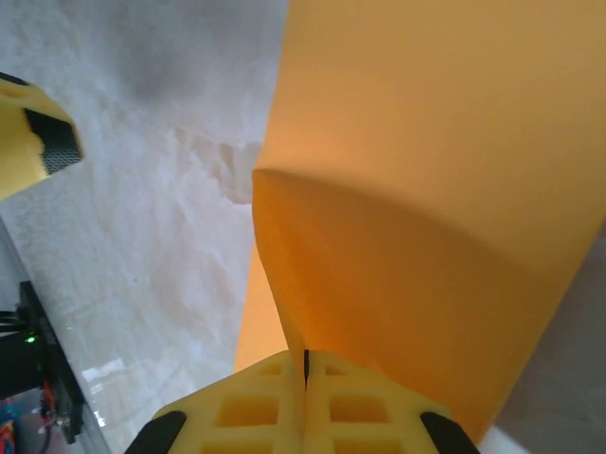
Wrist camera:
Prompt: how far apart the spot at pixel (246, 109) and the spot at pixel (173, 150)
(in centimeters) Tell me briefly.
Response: It comes to 5.7 cm.

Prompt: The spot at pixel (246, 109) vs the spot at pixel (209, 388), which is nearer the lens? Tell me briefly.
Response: The spot at pixel (209, 388) is closer to the camera.

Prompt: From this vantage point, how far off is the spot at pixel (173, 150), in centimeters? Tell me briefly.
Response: It's about 17.5 cm away.

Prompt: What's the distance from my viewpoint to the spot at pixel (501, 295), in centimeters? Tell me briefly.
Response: It's 8.3 cm away.

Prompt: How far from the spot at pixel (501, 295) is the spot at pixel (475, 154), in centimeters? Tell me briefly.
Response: About 3.2 cm.

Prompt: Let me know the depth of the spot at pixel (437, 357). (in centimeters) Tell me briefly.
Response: 9.5 cm or so.

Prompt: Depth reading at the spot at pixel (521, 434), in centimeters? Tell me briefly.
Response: Estimated at 8.4 cm.

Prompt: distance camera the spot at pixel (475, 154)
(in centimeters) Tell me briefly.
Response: Maybe 8.4 cm.

